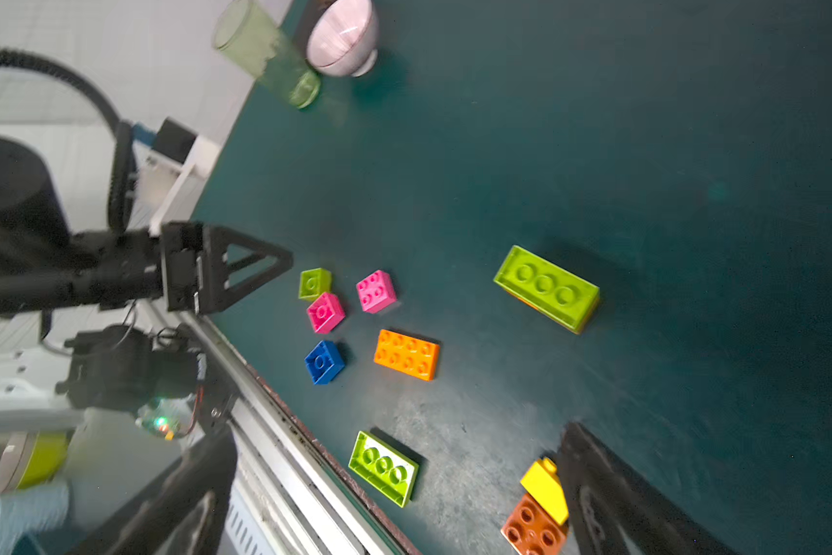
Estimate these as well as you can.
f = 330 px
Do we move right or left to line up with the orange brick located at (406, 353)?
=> right
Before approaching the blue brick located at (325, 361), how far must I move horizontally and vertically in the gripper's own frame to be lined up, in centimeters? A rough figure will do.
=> left 7, then down 17
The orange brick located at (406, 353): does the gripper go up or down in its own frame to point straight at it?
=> down
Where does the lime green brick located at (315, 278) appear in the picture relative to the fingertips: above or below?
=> above
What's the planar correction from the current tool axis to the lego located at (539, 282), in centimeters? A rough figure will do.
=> right 11, then down 4
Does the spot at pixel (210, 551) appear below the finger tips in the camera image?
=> yes
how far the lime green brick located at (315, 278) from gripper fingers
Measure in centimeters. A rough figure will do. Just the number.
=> 32
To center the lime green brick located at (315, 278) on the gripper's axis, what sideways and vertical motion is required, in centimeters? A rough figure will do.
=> left 10, then down 11
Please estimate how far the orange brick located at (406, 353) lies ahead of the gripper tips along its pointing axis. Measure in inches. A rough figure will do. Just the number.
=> 7
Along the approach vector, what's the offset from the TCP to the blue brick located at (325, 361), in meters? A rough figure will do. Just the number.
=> 0.21
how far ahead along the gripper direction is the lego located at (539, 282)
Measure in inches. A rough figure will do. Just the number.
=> 6
